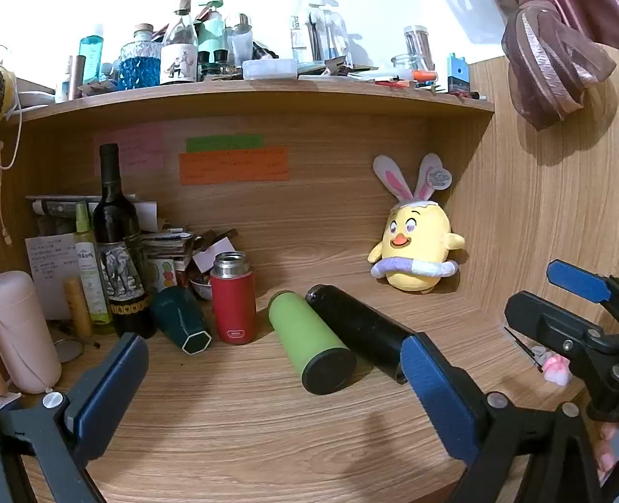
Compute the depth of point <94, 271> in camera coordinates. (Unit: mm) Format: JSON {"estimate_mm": 372}
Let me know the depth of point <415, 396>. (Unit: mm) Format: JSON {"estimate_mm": 315}
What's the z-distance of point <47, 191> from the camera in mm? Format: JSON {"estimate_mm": 389}
